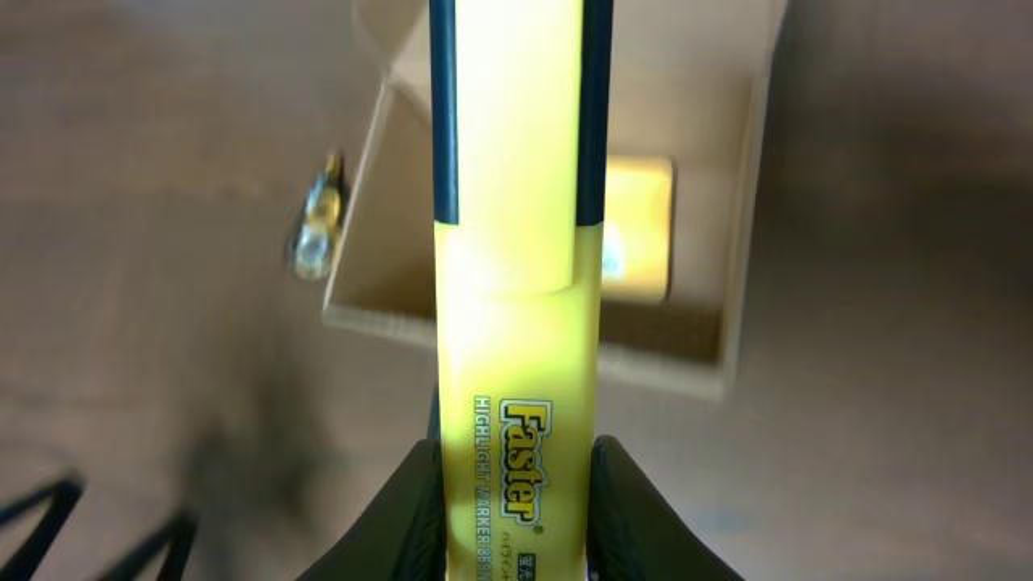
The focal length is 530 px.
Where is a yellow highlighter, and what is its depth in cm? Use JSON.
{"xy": [518, 49], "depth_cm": 6.7}
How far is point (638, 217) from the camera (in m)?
0.30
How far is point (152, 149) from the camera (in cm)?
49.6
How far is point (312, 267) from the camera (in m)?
0.38
